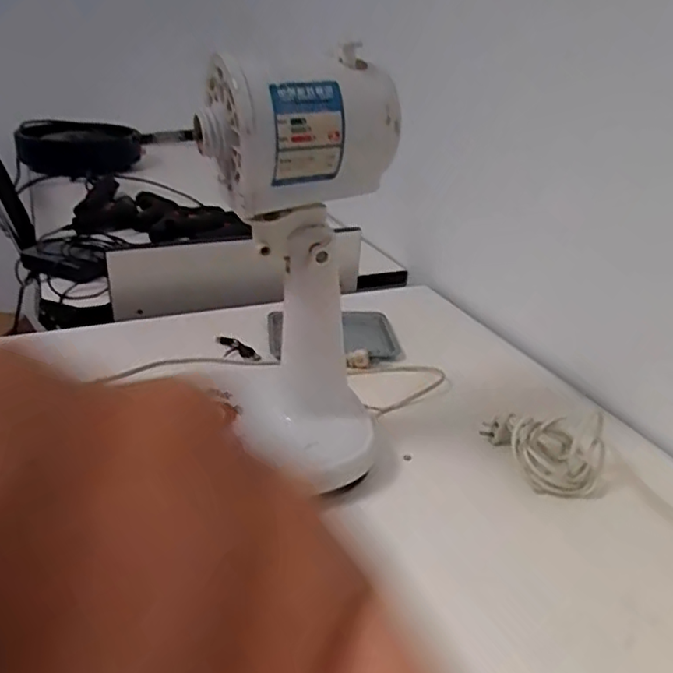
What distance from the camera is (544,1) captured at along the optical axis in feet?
4.160

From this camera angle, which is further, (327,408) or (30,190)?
(30,190)

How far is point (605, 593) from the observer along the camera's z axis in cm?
47.8

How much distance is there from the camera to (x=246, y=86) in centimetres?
40.8

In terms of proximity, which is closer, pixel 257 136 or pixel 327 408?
pixel 257 136

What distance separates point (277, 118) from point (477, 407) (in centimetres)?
38.6

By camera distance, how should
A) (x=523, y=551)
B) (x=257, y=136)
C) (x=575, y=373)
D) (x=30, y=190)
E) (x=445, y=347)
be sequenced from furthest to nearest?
(x=30, y=190) > (x=575, y=373) > (x=445, y=347) > (x=523, y=551) > (x=257, y=136)

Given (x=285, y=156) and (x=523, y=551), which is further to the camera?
(x=523, y=551)

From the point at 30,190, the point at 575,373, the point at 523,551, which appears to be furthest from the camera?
the point at 30,190

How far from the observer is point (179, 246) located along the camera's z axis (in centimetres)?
89.0

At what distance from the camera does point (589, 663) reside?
1.351 ft

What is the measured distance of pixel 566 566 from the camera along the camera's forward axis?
496 millimetres

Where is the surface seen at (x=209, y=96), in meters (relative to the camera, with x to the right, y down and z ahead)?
(-0.092, -0.174, 0.445)

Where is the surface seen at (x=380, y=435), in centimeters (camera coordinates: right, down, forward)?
(4.4, 9.9, 61.1)

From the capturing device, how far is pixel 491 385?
68.3 centimetres

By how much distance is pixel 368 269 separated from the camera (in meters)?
1.025

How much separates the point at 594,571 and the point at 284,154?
410mm

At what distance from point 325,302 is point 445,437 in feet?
0.681

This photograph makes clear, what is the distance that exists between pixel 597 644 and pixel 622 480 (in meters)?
0.202

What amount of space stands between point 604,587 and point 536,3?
3.905ft

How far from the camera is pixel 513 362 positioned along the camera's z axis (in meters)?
0.679

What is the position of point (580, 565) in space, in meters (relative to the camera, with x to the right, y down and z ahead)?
(0.200, 0.188, 0.503)

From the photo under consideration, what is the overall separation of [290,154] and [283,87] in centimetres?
4.4
